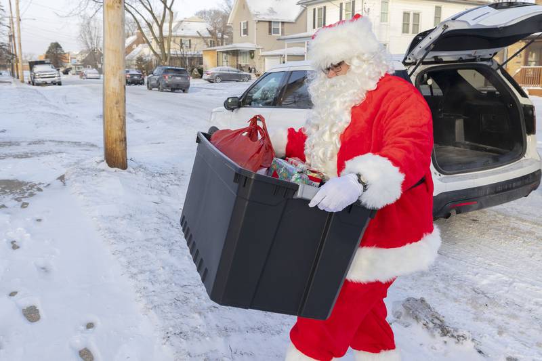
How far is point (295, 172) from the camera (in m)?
2.01
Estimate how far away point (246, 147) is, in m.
2.07
